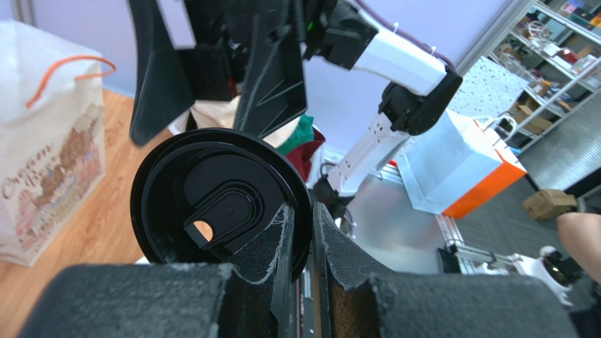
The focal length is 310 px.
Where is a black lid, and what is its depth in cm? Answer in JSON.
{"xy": [216, 179], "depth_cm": 14.7}
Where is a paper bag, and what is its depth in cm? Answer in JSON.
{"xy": [50, 175], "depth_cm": 43.1}
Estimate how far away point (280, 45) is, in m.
0.216
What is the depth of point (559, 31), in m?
3.347
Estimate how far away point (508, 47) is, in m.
3.827
